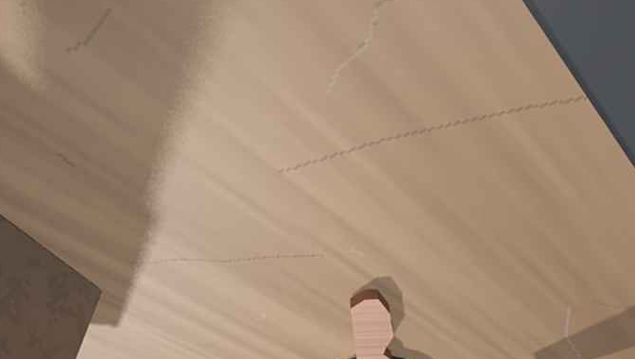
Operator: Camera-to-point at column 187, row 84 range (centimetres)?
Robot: Approximately 6cm.
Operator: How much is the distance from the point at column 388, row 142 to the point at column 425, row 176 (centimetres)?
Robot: Approximately 1cm.
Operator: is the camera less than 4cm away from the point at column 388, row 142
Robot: No.
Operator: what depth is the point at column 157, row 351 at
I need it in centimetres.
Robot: Approximately 12cm.
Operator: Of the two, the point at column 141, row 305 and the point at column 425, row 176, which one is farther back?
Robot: The point at column 141, row 305.
